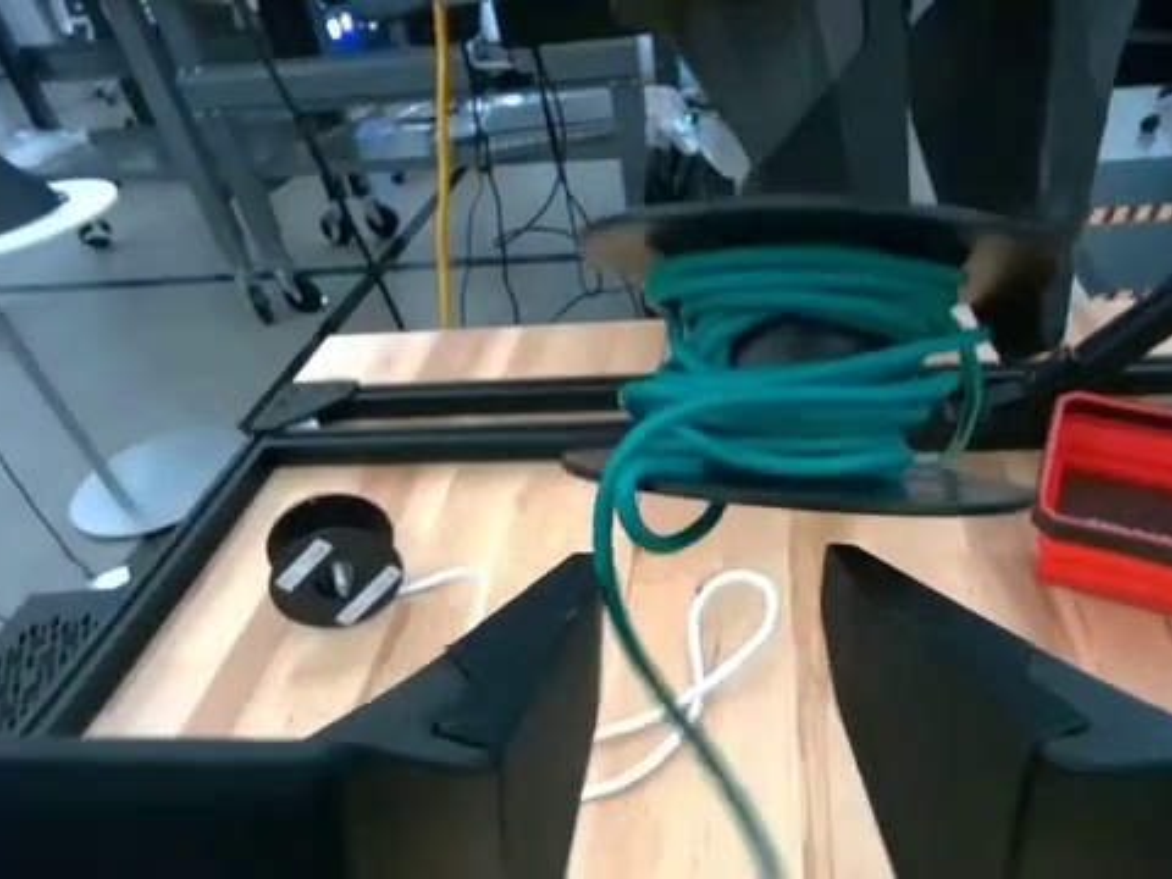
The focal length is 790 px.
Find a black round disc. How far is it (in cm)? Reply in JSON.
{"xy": [338, 575], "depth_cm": 41.8}
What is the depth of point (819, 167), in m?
0.110
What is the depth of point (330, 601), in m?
0.421
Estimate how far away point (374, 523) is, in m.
0.433
